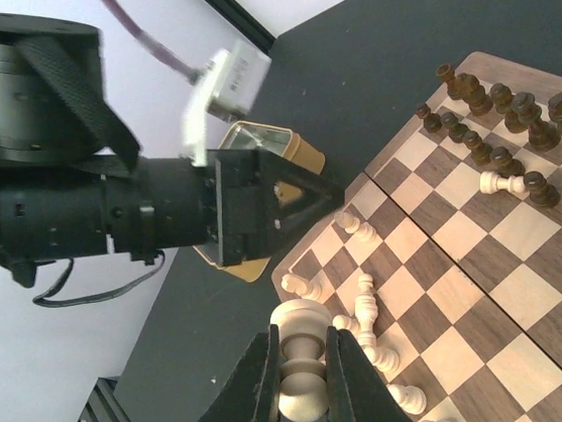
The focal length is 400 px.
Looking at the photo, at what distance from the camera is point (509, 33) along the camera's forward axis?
354 millimetres

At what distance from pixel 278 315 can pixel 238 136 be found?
0.519 meters

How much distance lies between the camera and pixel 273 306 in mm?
425

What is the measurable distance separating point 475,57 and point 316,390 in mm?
348

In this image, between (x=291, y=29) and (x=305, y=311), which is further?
(x=291, y=29)

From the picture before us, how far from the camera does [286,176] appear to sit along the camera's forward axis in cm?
24.5

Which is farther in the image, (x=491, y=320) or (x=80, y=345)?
(x=80, y=345)

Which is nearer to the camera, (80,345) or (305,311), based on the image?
(305,311)

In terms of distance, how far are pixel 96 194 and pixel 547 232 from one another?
0.850ft

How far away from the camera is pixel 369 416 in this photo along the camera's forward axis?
0.182 feet

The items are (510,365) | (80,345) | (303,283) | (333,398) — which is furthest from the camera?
(80,345)

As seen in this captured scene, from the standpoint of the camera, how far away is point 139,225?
21.8cm

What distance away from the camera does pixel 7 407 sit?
0.604 m

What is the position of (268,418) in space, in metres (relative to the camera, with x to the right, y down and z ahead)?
(-0.002, 0.033, 0.062)

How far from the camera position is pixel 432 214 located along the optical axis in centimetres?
29.8

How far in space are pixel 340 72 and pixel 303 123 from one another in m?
0.087

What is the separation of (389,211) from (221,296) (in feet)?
0.892

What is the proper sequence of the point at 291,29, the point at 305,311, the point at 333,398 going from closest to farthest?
the point at 333,398 → the point at 305,311 → the point at 291,29

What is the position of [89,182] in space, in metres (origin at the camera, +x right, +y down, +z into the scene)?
(-0.101, -0.015, 0.211)

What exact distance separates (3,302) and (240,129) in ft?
1.447

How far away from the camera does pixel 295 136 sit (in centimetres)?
44.7

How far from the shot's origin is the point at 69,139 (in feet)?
0.613

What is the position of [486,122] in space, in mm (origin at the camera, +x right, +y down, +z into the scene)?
(159, -68, 299)
